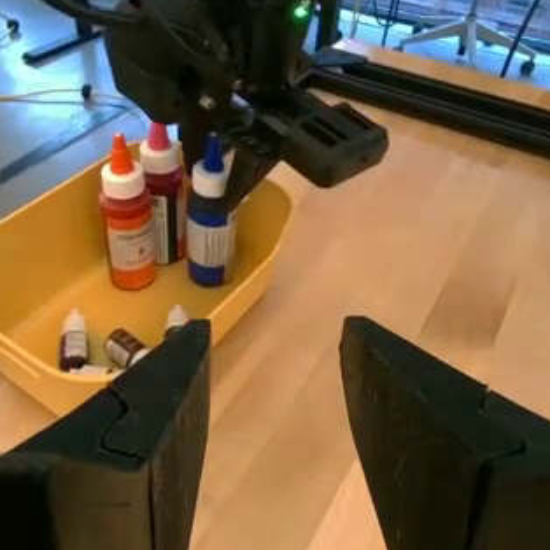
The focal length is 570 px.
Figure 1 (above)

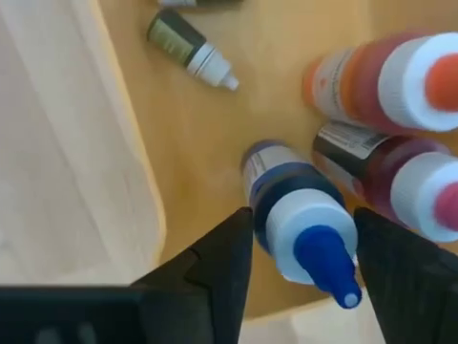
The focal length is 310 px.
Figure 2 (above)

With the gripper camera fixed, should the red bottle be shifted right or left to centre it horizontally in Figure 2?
left
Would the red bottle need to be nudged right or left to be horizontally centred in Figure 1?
right
